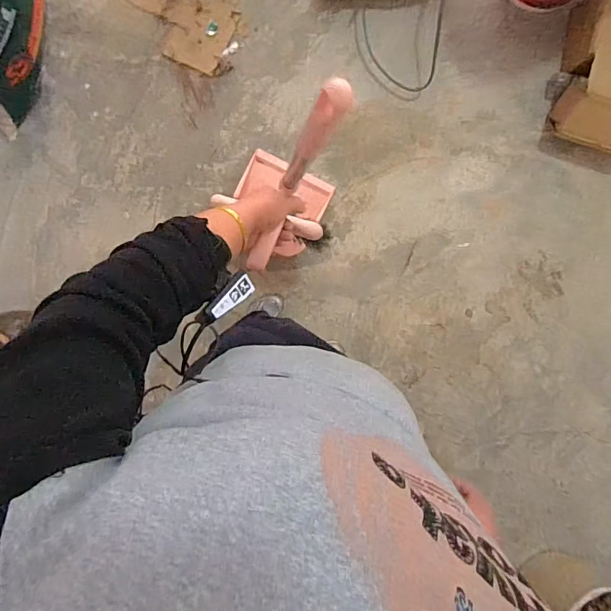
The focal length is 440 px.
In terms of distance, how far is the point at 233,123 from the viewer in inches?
46.75

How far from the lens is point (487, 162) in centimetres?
128.8

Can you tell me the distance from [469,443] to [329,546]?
1304 mm

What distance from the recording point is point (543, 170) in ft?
4.188

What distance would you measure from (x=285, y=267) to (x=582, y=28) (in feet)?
3.442

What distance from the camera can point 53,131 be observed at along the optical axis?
114.3cm

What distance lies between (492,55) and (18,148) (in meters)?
1.379

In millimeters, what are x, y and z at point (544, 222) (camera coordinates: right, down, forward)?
(681, -250, 1286)

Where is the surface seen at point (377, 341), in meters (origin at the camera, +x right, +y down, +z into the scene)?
(0.203, 0.093, 1.310)

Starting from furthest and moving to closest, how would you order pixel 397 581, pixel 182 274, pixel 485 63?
pixel 485 63
pixel 182 274
pixel 397 581

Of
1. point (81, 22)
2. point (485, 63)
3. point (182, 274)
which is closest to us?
point (182, 274)

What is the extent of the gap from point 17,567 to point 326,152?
122.2 centimetres

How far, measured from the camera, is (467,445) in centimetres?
136.6

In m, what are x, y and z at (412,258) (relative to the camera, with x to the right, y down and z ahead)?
(0.307, -0.146, 1.292)

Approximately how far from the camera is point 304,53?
3.830 ft

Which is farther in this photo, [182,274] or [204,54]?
[204,54]

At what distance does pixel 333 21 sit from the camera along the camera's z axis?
3.883ft

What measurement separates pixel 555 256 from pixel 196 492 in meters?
1.363

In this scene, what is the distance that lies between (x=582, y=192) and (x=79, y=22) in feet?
4.902

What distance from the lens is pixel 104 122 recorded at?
1.153 meters

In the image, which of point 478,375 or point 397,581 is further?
point 478,375

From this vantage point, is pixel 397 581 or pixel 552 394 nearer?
pixel 397 581

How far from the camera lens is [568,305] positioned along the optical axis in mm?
1316
